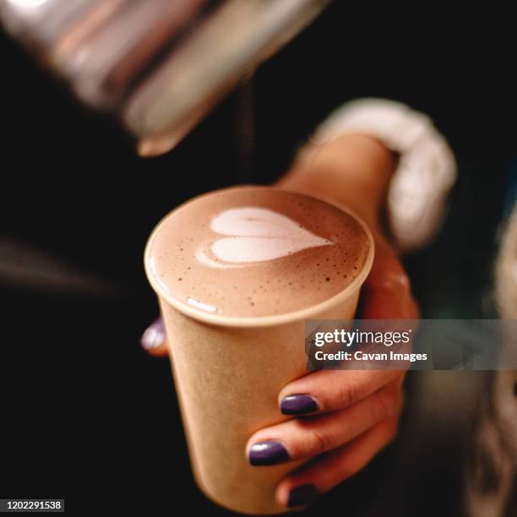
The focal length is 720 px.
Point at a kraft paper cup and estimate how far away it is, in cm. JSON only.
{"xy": [238, 384], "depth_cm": 28.4}
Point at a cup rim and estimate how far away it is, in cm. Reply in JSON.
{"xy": [257, 318], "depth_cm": 26.3}
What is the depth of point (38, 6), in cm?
21.3
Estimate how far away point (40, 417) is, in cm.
40.0
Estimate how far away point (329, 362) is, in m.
0.291
